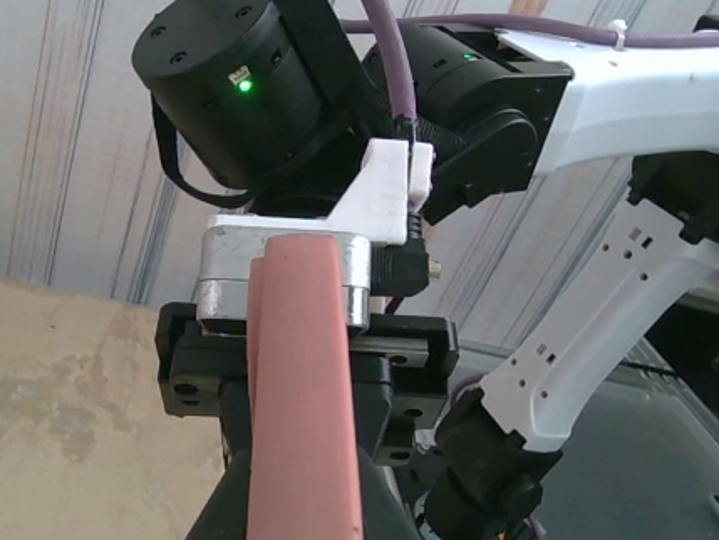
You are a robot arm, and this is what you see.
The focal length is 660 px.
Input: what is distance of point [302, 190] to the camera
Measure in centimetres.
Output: It's about 26.5 centimetres away.
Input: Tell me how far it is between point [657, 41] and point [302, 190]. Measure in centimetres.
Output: They're about 21.0 centimetres apart.
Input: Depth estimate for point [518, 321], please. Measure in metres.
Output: The depth is 0.910 metres.
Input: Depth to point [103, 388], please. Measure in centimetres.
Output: Somewhere near 58.0 centimetres.
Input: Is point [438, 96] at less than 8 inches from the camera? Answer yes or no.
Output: No.
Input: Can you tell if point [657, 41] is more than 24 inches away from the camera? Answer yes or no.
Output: No.
